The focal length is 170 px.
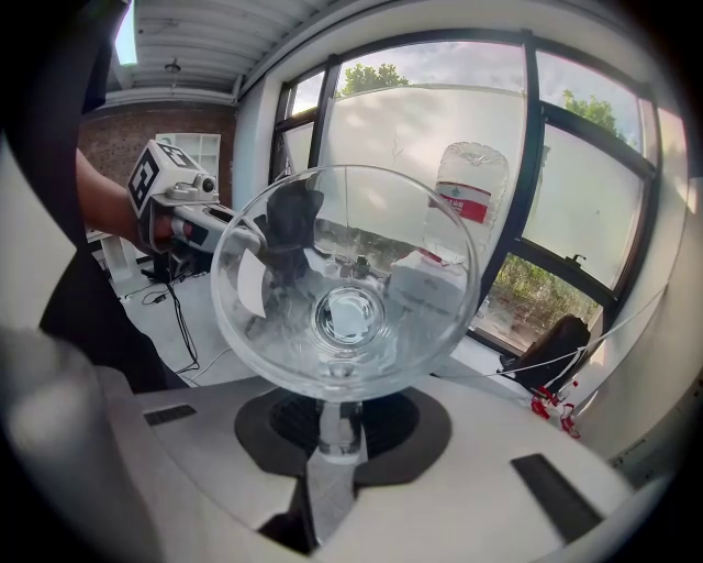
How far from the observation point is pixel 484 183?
0.383 meters

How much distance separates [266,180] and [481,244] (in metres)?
2.542

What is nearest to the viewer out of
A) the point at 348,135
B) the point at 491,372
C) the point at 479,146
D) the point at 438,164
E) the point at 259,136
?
the point at 479,146

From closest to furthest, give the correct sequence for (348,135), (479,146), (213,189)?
(213,189)
(479,146)
(348,135)

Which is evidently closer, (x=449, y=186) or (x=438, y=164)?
(x=449, y=186)

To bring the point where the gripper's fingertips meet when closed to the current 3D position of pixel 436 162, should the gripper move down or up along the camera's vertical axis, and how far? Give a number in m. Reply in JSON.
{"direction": "up", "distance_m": 0.834}

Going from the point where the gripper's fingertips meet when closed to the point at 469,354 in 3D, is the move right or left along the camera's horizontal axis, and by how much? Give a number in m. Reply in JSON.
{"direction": "right", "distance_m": 0.739}

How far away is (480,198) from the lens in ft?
1.319

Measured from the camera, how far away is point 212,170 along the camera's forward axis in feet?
6.220

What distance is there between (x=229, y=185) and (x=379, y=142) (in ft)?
8.685

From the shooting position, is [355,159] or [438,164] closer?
[438,164]

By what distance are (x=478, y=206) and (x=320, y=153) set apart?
1610 mm

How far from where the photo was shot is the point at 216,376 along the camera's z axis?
0.797m

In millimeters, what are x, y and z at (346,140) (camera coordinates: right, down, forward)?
(-48, -1263, 1251)

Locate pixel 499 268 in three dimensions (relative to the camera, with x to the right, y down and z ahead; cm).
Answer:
(84.3, -5.8, 76.4)

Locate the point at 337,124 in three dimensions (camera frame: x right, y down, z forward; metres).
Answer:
(-0.135, -1.475, 1.245)

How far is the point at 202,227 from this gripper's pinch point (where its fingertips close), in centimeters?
17.4

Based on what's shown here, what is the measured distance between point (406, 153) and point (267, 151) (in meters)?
1.921

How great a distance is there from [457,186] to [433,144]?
31.10 inches

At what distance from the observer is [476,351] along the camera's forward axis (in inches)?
34.55

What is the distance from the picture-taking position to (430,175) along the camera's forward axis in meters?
0.960

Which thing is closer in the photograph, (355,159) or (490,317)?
(490,317)

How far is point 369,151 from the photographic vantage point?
1163 millimetres

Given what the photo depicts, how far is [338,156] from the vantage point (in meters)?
1.353

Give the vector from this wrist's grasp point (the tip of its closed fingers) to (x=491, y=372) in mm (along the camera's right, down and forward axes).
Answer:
(835, 500, 625)

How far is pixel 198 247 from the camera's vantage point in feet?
0.443

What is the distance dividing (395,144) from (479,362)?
1.593 m
